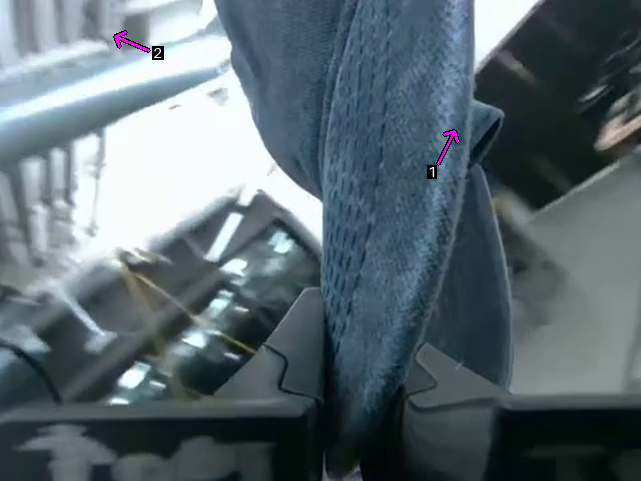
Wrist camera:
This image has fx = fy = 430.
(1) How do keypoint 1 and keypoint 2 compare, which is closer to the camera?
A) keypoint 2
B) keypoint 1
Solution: B
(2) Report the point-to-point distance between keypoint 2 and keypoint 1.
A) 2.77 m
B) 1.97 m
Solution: A
